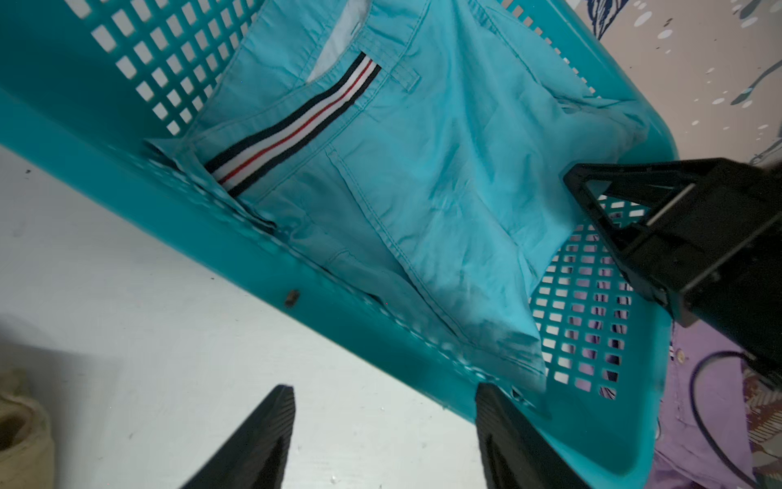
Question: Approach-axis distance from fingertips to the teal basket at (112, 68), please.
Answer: 7.6 centimetres

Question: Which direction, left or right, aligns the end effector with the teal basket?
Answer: left

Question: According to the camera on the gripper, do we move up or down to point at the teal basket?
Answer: up

